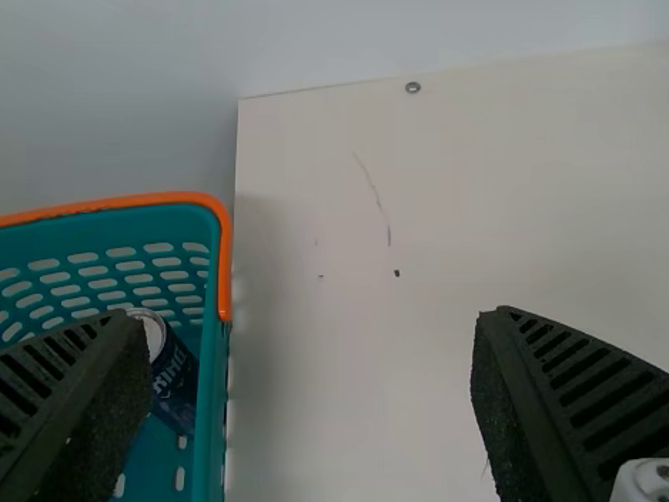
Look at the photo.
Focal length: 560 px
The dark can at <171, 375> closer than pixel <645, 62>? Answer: yep
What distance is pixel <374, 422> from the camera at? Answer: 14.2 inches
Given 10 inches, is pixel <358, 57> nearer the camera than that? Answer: nope
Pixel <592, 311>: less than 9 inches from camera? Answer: nope
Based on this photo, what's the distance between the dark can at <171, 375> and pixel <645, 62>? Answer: 19.7 inches
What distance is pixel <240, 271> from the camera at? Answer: 17.4 inches
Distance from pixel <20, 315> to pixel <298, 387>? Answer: 11.5 inches
